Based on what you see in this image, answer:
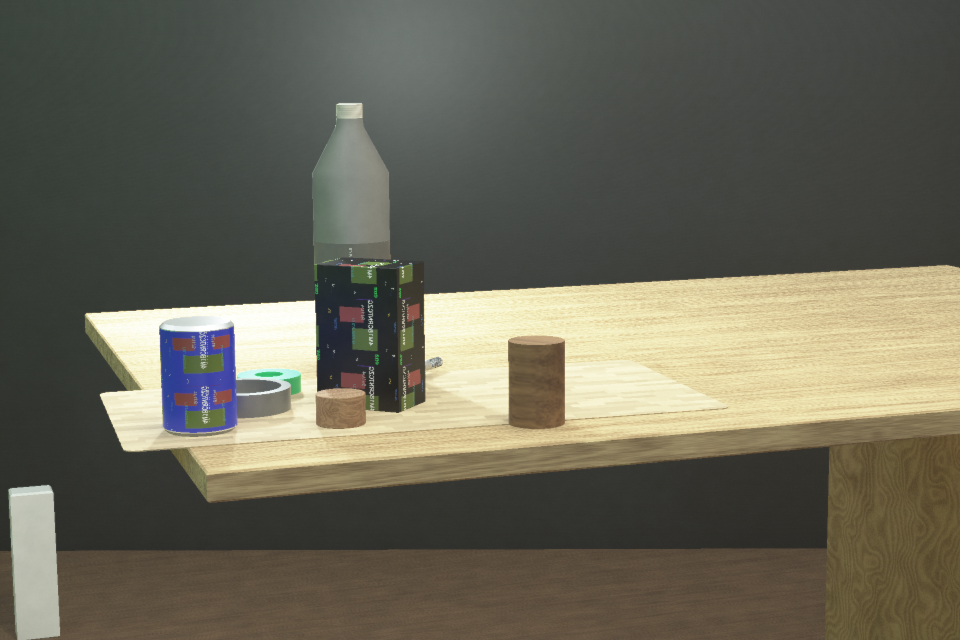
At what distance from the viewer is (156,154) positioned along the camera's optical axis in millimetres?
4183

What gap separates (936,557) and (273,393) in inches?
51.32

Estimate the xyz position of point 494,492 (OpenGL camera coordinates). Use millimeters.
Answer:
(35, -415, -4298)

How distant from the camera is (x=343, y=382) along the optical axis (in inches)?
74.02

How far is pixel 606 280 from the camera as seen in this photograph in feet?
13.82

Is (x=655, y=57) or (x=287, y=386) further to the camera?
(x=655, y=57)

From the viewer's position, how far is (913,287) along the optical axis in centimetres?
274.0

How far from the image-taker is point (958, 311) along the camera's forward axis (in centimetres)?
250.3

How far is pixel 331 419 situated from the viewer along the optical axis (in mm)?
1785

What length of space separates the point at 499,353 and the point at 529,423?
1.420ft

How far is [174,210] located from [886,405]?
261.4 cm

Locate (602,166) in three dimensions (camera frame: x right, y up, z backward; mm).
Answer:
(286, 358, -4169)

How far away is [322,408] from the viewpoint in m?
1.79

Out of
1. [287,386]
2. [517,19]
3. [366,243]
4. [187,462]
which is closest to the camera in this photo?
[187,462]

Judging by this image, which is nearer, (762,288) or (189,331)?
(189,331)

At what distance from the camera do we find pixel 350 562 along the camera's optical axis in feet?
13.86

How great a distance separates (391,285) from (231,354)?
18.5 centimetres
